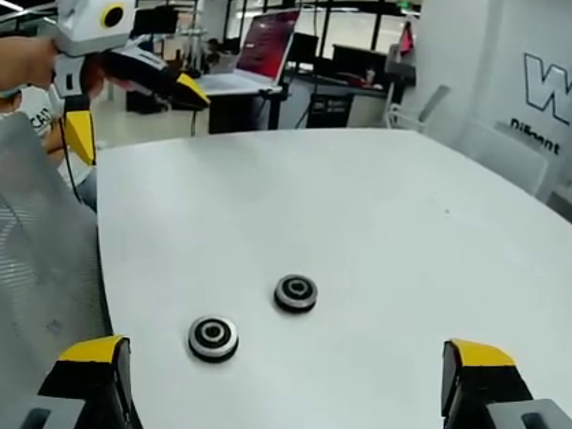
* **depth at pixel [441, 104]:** 2011 mm.
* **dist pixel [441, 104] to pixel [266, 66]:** 1906 mm.
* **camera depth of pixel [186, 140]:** 637 mm.
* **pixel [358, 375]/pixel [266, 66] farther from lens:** Pixel [266, 66].
